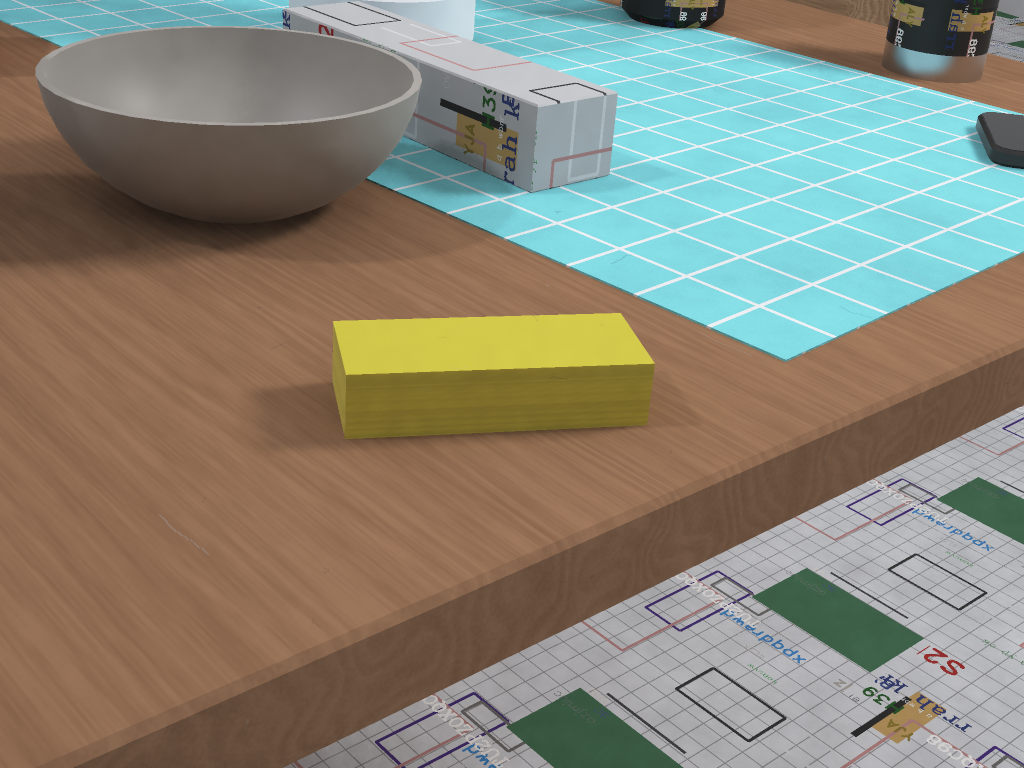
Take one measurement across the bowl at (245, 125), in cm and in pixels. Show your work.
Physical size ≈ 12.2 cm
Opposite edges: (55, 125), (407, 125)
Size in the image = 407 − 55 = 352 px
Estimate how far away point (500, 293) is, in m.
0.466
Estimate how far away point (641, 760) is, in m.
1.187
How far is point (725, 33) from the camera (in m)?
0.847
